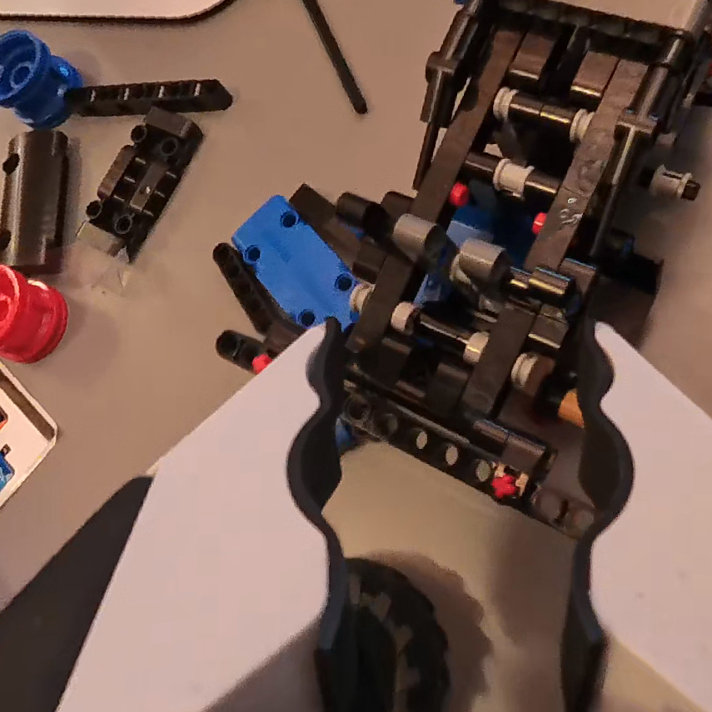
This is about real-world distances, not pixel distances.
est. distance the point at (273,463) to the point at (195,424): 14 cm
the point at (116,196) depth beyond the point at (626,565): 20 cm
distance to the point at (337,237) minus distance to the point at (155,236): -4 cm
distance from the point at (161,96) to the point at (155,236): 5 cm
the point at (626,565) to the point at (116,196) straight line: 24 cm
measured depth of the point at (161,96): 27 cm
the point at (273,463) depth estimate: 10 cm
